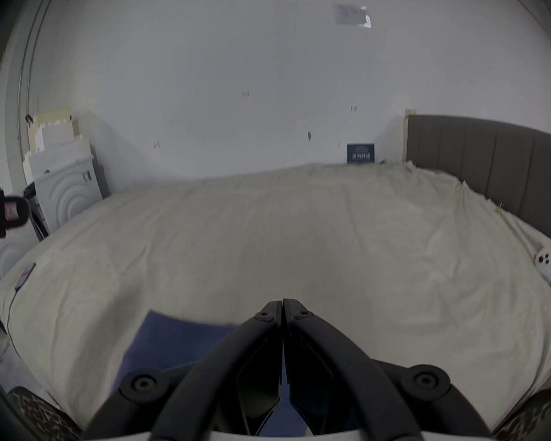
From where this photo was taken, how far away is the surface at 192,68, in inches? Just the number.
35.0

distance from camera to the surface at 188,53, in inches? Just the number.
33.0

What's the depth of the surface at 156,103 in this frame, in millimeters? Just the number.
989

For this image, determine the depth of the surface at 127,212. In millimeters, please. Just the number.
751

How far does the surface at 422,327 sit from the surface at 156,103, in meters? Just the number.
1.561

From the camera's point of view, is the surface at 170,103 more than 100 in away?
no

